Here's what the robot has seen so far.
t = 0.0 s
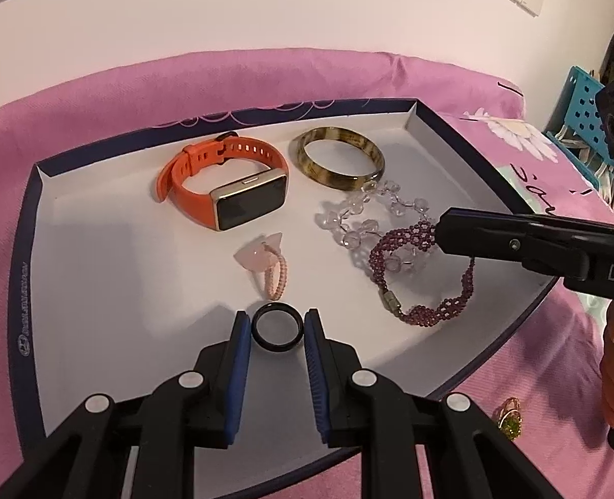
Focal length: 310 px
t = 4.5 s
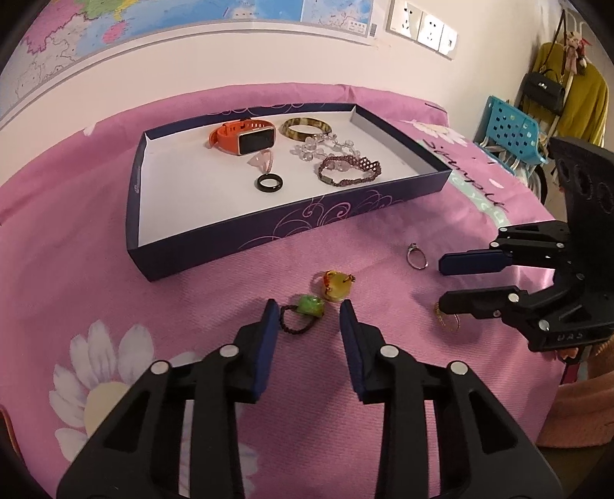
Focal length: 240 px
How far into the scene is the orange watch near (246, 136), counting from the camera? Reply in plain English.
About 0.208 m from the camera.
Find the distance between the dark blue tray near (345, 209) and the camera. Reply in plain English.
I'd say 0.171 m.
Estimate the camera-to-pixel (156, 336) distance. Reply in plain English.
Somewhere near 0.105 m.
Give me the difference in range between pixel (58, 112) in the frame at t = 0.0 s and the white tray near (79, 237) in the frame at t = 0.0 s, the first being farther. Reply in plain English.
Roughly 0.031 m.
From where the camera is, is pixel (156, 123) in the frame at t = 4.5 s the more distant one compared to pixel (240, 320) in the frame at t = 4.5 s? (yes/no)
yes
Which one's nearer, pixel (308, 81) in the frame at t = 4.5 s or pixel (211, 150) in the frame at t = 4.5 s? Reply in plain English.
The nearer one is pixel (211, 150) in the frame at t = 4.5 s.
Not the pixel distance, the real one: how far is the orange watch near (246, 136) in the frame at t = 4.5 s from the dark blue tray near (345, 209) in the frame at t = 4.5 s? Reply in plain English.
Around 0.126 m, point to point.
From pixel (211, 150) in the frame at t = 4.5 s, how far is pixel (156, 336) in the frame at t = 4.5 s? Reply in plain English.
Estimated: 0.194 m.
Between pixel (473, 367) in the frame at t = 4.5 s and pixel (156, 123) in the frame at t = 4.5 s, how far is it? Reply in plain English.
Roughly 0.431 m.
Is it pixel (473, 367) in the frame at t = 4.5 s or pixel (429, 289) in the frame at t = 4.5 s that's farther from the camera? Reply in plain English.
My answer is pixel (429, 289) in the frame at t = 4.5 s.
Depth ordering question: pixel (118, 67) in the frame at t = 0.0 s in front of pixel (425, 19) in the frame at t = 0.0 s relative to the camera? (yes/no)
yes
